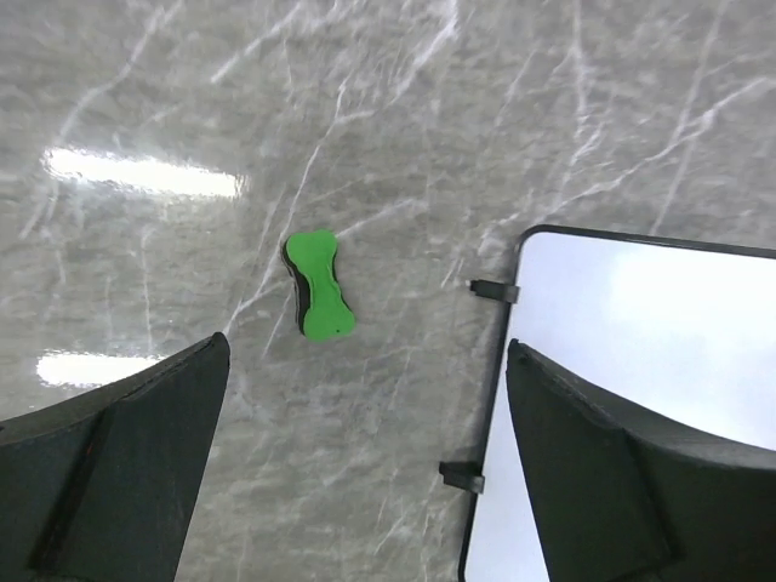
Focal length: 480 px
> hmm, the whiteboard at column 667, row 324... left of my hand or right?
right
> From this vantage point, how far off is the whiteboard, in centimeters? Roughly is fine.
about 31 centimetres
